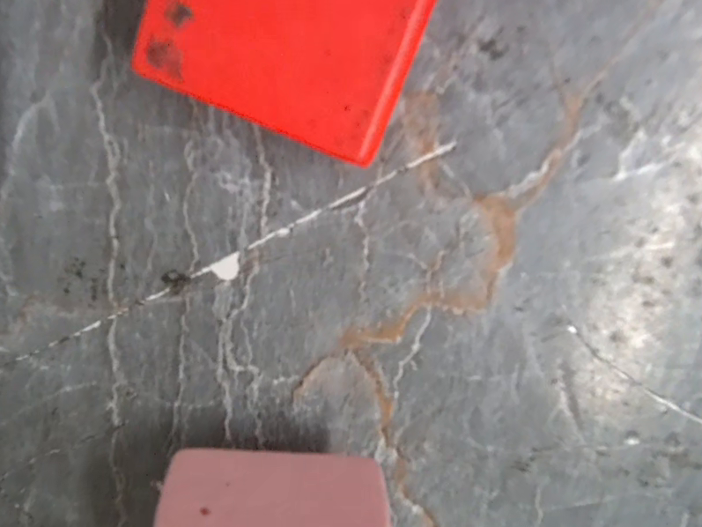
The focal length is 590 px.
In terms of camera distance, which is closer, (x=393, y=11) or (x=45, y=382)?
(x=393, y=11)

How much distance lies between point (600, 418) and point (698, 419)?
15 millimetres

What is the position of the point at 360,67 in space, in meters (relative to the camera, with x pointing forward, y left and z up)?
(0.067, -0.001, 0.020)

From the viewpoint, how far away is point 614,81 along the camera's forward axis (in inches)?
3.31

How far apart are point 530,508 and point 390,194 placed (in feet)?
0.17

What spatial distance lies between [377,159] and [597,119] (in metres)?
0.03

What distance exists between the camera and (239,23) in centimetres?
6.5

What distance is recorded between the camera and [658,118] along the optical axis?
0.280 ft

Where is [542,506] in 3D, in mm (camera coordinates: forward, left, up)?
(98, -30, -37)

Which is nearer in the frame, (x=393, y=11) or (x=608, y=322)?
(x=393, y=11)

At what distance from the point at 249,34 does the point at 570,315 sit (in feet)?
0.19

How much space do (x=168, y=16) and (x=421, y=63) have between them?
3.4 centimetres

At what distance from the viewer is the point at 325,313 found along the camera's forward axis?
0.09 meters

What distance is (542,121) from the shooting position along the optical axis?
8.4cm

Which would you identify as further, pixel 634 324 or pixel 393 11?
pixel 634 324

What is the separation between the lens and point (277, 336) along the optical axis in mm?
89

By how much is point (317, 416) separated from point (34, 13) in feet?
0.22

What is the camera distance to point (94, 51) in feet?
0.26

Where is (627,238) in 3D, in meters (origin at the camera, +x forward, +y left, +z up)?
(0.089, -0.038, 0.003)

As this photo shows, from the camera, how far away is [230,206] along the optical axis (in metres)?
0.08

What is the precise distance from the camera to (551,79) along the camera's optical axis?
83 millimetres
